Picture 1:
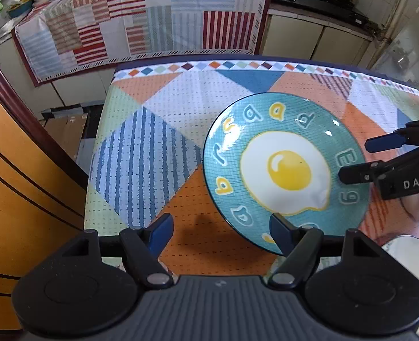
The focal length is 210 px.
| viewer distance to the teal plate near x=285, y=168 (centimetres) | 23.5 |
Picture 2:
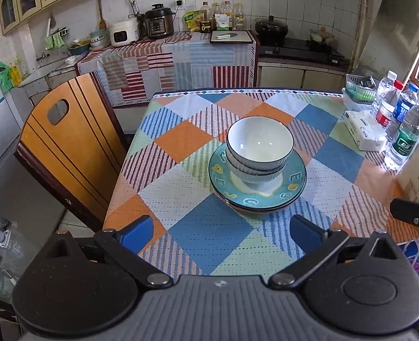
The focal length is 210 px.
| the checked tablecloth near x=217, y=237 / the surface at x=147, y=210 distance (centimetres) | 15.7 |
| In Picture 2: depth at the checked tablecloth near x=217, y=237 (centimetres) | 38.4 |
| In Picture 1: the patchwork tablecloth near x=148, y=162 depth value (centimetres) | 24.3 |
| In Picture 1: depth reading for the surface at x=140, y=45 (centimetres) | 92.1 |
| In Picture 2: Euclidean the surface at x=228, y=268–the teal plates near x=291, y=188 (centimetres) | 19.7 |
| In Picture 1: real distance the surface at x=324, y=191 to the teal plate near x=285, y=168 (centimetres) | 5.6 |
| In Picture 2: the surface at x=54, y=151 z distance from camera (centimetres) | 47.6 |
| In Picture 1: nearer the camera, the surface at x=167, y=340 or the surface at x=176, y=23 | surface at x=167, y=340 |
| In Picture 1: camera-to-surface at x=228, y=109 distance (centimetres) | 23.5 |
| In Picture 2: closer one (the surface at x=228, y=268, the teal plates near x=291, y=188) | surface at x=228, y=268 |
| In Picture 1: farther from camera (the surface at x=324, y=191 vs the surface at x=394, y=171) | surface at x=324, y=191 |
